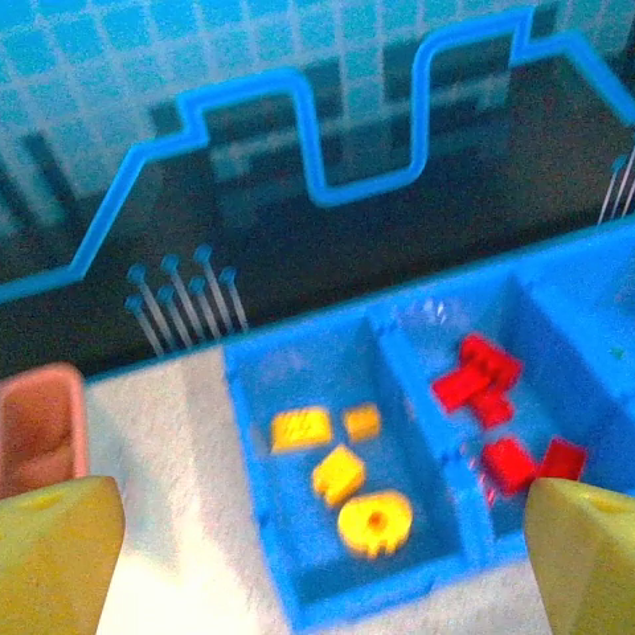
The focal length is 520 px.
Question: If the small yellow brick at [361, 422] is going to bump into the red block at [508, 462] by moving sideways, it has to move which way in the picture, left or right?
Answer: Right

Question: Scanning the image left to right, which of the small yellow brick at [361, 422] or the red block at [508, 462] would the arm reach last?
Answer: The red block

